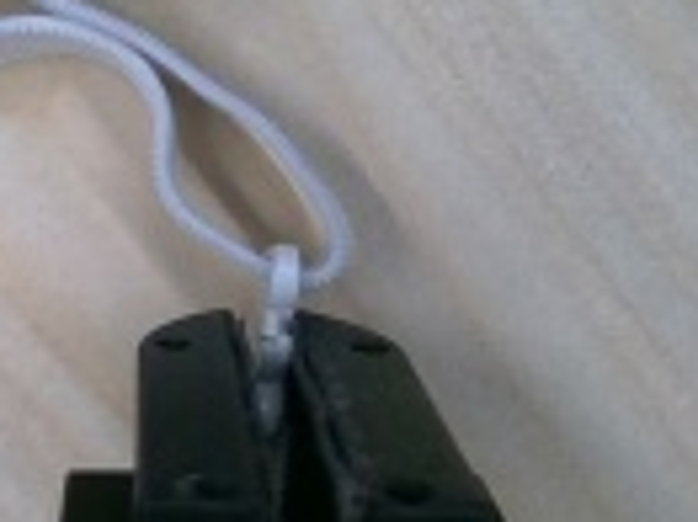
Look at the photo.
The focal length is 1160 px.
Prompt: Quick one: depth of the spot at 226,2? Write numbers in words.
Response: Five inches.

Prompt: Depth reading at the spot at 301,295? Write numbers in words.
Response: Five inches.

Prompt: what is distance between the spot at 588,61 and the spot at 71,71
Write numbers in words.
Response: Two inches.

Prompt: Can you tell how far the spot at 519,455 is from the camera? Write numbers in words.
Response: Five inches.

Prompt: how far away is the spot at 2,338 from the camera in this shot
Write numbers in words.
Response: Four inches.

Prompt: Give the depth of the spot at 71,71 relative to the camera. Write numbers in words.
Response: Four inches.

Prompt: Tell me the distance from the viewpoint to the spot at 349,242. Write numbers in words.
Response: Five inches.

